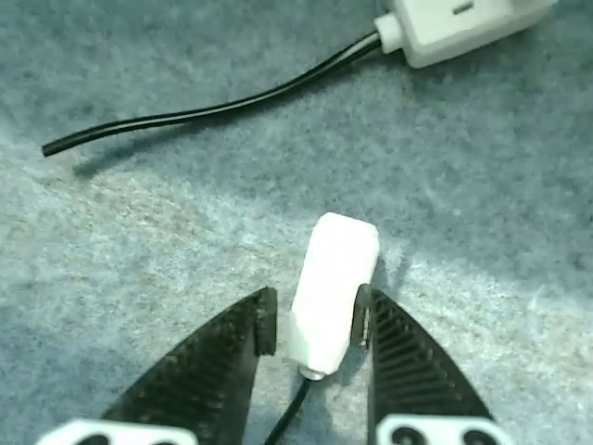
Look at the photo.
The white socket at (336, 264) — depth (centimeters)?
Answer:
13.3 cm
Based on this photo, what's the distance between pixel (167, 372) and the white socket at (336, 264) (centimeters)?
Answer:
6.2 cm
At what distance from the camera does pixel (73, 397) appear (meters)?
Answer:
0.167 m
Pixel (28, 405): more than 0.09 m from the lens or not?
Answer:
Yes
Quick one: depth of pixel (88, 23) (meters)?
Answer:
0.160 m
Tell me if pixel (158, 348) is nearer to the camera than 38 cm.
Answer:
Yes
